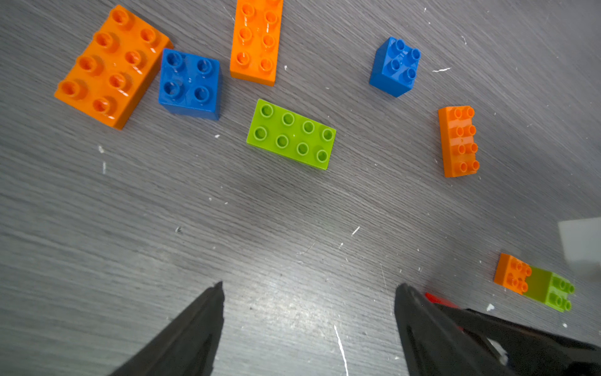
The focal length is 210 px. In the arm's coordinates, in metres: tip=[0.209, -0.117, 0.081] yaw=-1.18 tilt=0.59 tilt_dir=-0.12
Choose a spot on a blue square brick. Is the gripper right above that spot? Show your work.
Blue square brick: pixel (191, 73)
Where the gripper would land: (277, 255)
Gap right in the picture ≈ -0.057 m
Gap up in the picture ≈ 0.114 m
Picture right, in the arm's axes = (cos(yaw), sin(yaw)) = (cos(-1.18), sin(-1.18)) = (0.381, -0.925)
Picture up, in the arm's axes = (-sin(yaw), cos(yaw)) = (0.925, 0.381)
Move = gap right × picture right + gap up × picture up = -0.057 × (0.381, -0.925) + 0.114 × (0.925, 0.381) = (0.084, 0.096) m
Goal = tip + move = (0.209, -0.117) + (0.084, 0.096) = (0.293, -0.021) m
Distance to move = √(0.084² + 0.096²) = 0.128 m
Lined up (within 0.02 m)? 0.128 ≥ 0.02, so no
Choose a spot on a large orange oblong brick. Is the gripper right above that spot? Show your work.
Large orange oblong brick: pixel (109, 79)
Where the gripper would land: (277, 255)
Gap right in the picture ≈ -0.100 m
Gap up in the picture ≈ 0.107 m
Picture right, in the arm's axes = (cos(yaw), sin(yaw)) = (cos(-1.18), sin(-1.18)) = (0.381, -0.925)
Picture up, in the arm's axes = (-sin(yaw), cos(yaw)) = (0.925, 0.381)
Move = gap right × picture right + gap up × picture up = -0.100 × (0.381, -0.925) + 0.107 × (0.925, 0.381) = (0.061, 0.133) m
Goal = tip + move = (0.209, -0.117) + (0.061, 0.133) = (0.270, 0.016) m
Distance to move = √(0.061² + 0.133²) = 0.146 m
Lined up (within 0.02 m)? 0.146 ≥ 0.02, so no
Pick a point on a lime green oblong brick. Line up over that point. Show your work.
Lime green oblong brick: pixel (282, 132)
Where the gripper would land: (277, 255)
Gap right in the picture ≈ 0.002 m
Gap up in the picture ≈ 0.087 m
Picture right, in the arm's axes = (cos(yaw), sin(yaw)) = (cos(-1.18), sin(-1.18)) = (0.381, -0.925)
Picture up, in the arm's axes = (-sin(yaw), cos(yaw)) = (0.925, 0.381)
Move = gap right × picture right + gap up × picture up = 0.002 × (0.381, -0.925) + 0.087 × (0.925, 0.381) = (0.081, 0.031) m
Goal = tip + move = (0.209, -0.117) + (0.081, 0.031) = (0.290, -0.086) m
Distance to move = √(0.081² + 0.031²) = 0.087 m
Lined up before moving (within 0.02 m)? 0.087 ≥ 0.02, so no
